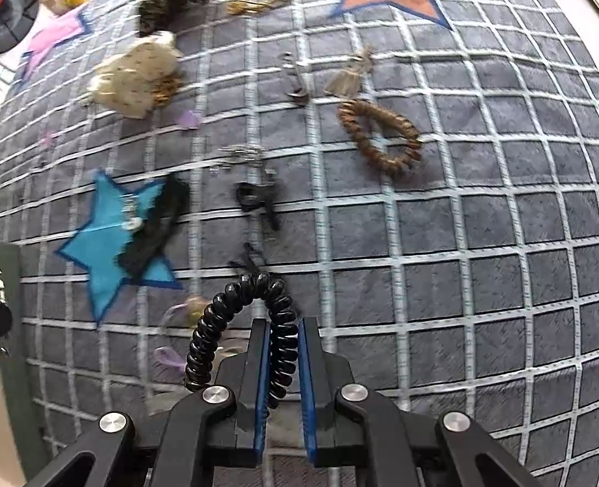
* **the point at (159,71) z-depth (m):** 0.239
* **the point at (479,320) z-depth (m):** 0.180
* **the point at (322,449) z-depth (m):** 0.062
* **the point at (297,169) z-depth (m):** 0.219
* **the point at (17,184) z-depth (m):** 0.279
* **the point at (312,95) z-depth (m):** 0.229
